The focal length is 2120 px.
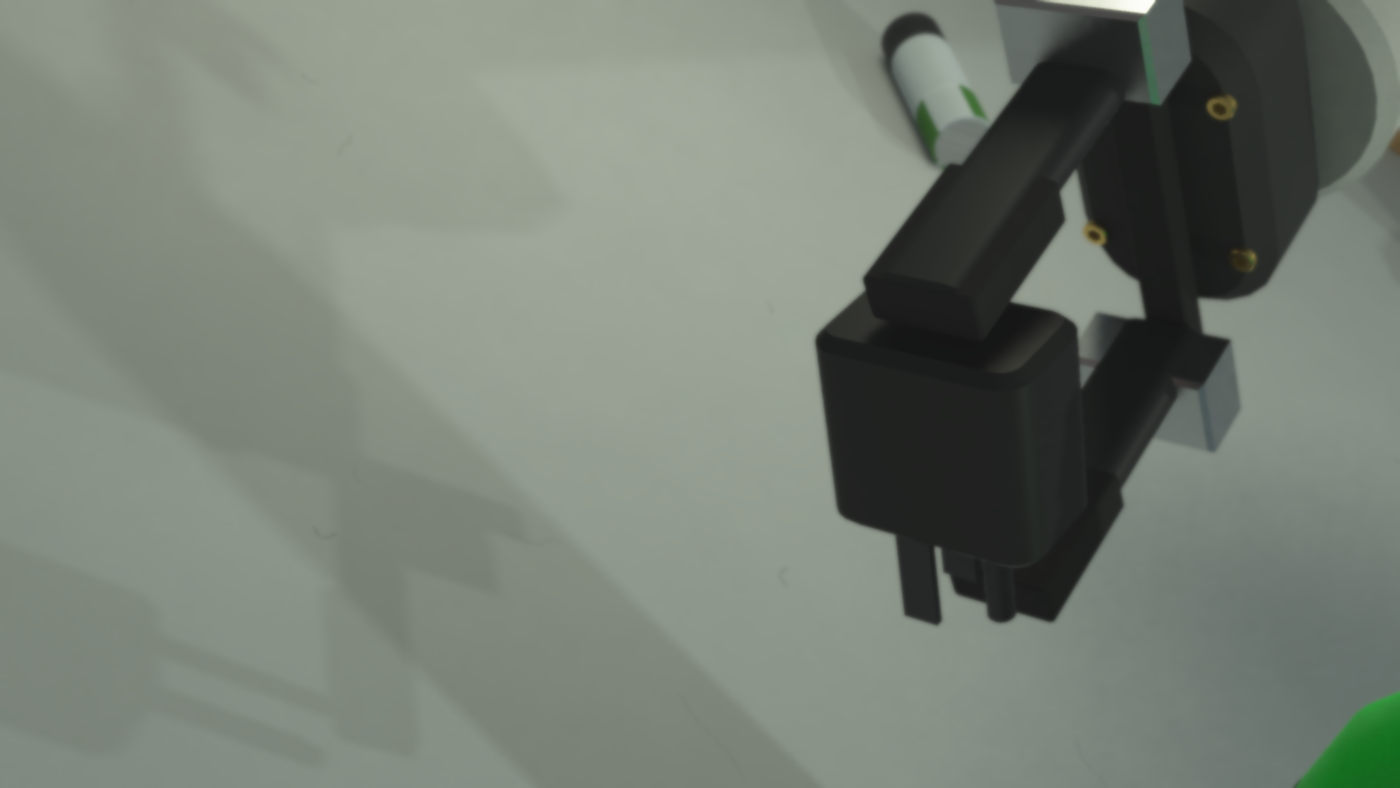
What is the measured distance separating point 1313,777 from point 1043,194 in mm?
95

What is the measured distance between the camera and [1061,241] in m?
0.675

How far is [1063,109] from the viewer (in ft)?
1.078

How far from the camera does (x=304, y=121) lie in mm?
533

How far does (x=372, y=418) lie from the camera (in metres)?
0.448

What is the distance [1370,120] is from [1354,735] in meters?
0.120

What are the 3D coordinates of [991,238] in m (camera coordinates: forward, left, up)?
(0.312, -0.043, 0.023)

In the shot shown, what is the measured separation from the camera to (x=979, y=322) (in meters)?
0.307

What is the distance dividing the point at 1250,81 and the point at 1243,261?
0.038 meters

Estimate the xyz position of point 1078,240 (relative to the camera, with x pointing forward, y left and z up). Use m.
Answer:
(0.682, -0.122, 0.049)

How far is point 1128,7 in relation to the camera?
0.324 meters

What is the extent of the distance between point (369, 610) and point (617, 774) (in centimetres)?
5.6

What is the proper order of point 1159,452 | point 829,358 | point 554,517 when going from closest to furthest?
point 829,358
point 554,517
point 1159,452

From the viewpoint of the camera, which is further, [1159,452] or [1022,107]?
[1159,452]

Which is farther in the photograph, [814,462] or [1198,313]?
[814,462]

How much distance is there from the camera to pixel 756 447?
1.650 feet

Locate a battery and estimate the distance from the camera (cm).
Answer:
[934,87], 68.5 cm

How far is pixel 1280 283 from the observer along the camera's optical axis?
2.382 ft
